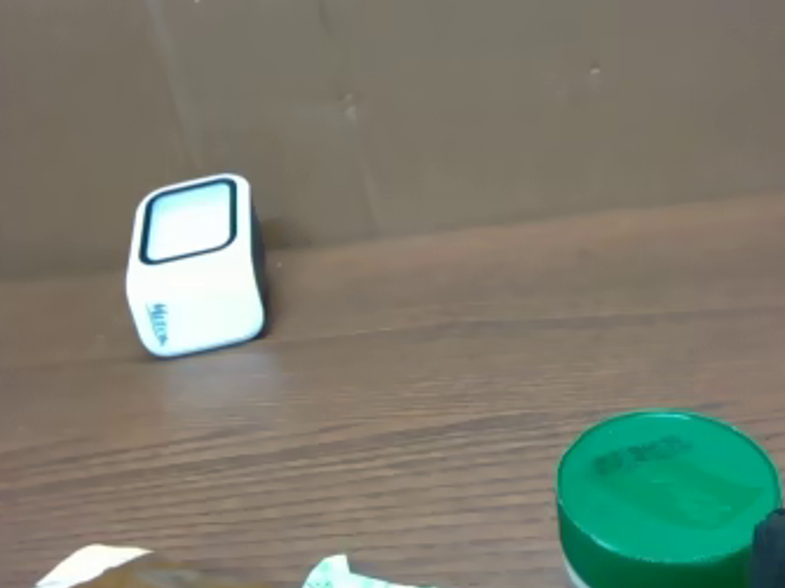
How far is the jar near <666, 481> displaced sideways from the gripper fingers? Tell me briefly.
Roughly 8.4 centimetres right for the jar near <666, 481>.
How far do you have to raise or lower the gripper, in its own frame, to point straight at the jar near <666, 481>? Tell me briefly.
Move 8.2 centimetres down.
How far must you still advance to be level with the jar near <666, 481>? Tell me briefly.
Approx. 11.0 centimetres.
